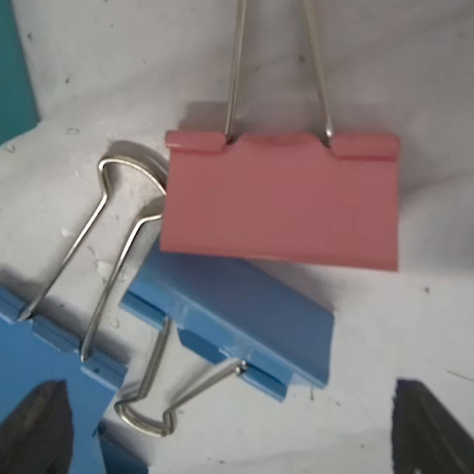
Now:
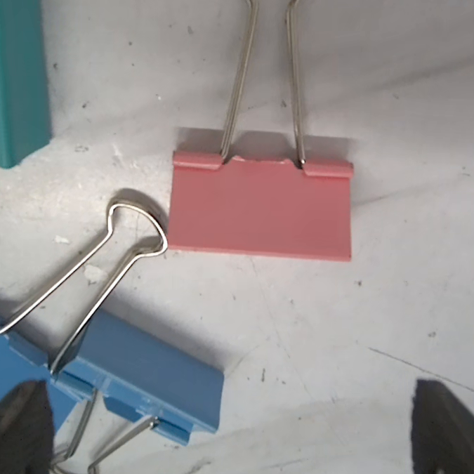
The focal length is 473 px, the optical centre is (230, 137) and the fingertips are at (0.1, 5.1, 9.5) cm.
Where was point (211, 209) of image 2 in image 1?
[218, 201]
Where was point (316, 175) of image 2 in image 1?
[348, 154]
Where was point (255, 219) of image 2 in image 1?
[268, 210]
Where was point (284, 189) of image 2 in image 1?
[307, 174]
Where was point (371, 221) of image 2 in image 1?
[435, 210]
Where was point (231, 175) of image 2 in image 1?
[239, 157]
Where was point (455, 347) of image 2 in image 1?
out of view
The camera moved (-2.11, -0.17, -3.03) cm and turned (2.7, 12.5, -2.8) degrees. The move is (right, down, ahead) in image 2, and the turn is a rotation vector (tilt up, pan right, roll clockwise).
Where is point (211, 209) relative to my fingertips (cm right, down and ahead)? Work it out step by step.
Same point in image 1: (218, 201)
Lens distortion: small
Corrected for the turn = (218, 201) rotated by (-2.7, -12.5, 2.8) degrees = (108, 223)
Shift in x = 108 - 211 = -103 px
Pixels from centre = 108 - 230 = -122 px
Depth = (focal length * move right - pixels from centre * move ahead) / shift = (473 * (-2.11) - (-122) * (-3.03)) / (-103) = (-998.03 - 369.66) / (-103) = -1367.69 / (-103) = 13.3 cm
Right of the camera = (x - centre x) * depth / focal length = (211 - 230) * 13.3 / 473 = -0.5 cm
Down from the camera = (y - centre y) * depth / focal length = (209 - 137) * 13.3 / 473 = 2.0 cm
From the fingertips = (right, down, depth) - fingertips = (-0.5, 2.0, 13.3) - (0.1, 5.1, 9.5) = (-0.6, -3.1, 3.8) cm
Between the fingers? no
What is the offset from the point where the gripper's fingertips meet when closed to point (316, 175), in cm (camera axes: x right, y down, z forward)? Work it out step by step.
Same point in image 1: (348, 154)
Lens distortion: small
Corrected for the turn = (348, 154) rotated by (-2.7, -12.5, 2.8) degrees = (241, 179)
Shift in x = 241 - 316 = -75 px
Pixels from centre = 241 - 230 = 11 px
Depth = (focal length * move right - pixels from centre * move ahead) / shift = (473 * (-2.11) - 11 * (-3.03)) / (-75) = (-998.03 - (-33.33)) / (-75) = -964.7 / (-75) = 12.9 cm
Right of the camera = (x - centre x) * depth / focal length = (316 - 230) * 12.9 / 473 = 2.3 cm
Down from the camera = (y - centre y) * depth / focal length = (175 - 137) * 12.9 / 473 = 1.0 cm
From the fingertips = (right, down, depth) - fingertips = (2.3, 1.0, 12.9) - (0.1, 5.1, 9.5) = (2.2, -4.1, 3.4) cm
Between the fingers? no
